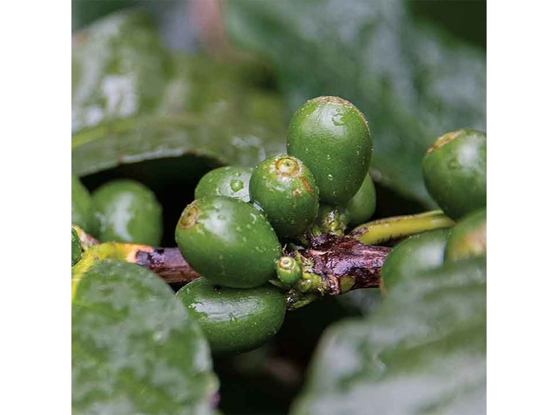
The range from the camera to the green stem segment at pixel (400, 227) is 17 centimetres.
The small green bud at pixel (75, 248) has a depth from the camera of 16 centimetres.
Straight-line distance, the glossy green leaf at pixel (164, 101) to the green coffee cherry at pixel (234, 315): 11 centimetres.
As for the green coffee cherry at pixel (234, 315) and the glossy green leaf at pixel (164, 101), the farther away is the glossy green leaf.
